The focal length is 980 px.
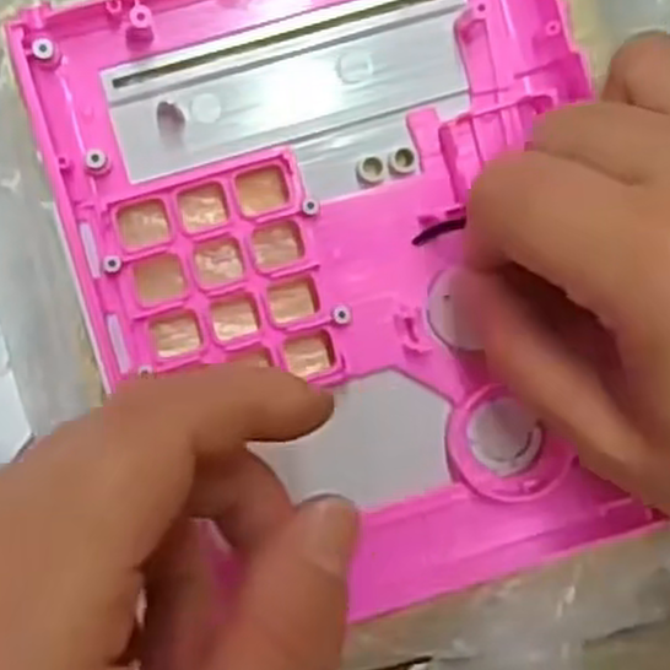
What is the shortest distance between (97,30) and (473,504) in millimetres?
154

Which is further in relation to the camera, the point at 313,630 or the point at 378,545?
the point at 378,545

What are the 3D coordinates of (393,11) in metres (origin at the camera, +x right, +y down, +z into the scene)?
(0.015, -0.083, 0.248)

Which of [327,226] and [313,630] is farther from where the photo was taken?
[327,226]

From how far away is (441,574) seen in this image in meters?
0.258

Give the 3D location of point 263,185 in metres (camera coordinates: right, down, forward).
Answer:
(-0.019, -0.039, 0.251)

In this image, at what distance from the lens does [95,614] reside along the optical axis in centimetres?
15.5

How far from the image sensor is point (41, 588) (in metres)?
0.149

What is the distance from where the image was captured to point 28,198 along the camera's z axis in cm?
23.4

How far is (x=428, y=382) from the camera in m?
0.257

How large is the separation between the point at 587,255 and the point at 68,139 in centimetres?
12.7

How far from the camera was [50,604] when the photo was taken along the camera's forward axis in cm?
15.0

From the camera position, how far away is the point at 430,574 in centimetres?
25.8

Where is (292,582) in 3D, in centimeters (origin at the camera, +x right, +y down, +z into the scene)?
(-0.7, 4.2, 17.1)

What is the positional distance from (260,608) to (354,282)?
104 millimetres

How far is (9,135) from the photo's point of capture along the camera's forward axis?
0.232 m

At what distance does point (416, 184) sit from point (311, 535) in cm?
11.0

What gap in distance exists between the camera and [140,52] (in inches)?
9.38

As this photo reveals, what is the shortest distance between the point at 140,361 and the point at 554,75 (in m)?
0.128
